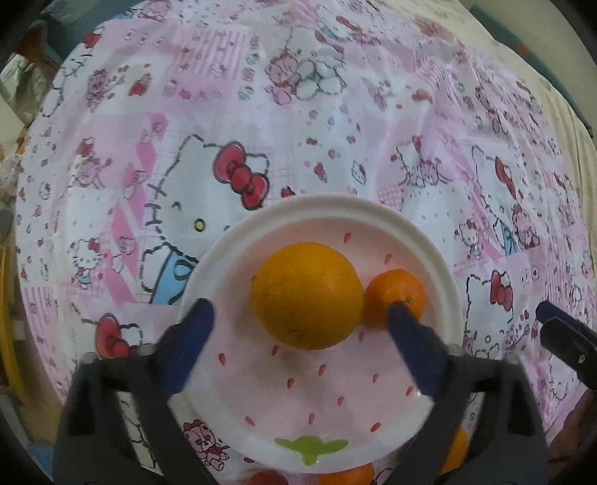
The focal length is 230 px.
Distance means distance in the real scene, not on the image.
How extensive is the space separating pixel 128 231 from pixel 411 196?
229 millimetres

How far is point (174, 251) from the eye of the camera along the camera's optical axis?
143 millimetres

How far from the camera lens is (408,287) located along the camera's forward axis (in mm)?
133

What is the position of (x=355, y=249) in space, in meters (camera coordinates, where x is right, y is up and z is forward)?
(0.040, -0.007, 0.162)

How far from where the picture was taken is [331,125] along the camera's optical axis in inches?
6.85

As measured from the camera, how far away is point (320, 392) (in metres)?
0.138

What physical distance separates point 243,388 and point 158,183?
0.530ft

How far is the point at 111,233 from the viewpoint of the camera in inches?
4.96

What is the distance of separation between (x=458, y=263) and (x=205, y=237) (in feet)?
0.678

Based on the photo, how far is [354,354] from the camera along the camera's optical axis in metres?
0.148

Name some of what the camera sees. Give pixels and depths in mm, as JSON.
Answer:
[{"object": "small tangerine", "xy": [395, 294], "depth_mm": 131}, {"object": "plate", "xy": [440, 261], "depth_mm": 150}]

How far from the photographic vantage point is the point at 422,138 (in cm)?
19.5

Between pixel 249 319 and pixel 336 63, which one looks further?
pixel 336 63

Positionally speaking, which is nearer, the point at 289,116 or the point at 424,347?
the point at 424,347

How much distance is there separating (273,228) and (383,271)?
0.282 feet

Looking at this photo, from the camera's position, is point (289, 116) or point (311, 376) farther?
point (289, 116)

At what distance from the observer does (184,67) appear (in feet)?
0.562

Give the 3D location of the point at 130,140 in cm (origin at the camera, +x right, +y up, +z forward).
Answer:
(-14.9, 8.7, 14.8)
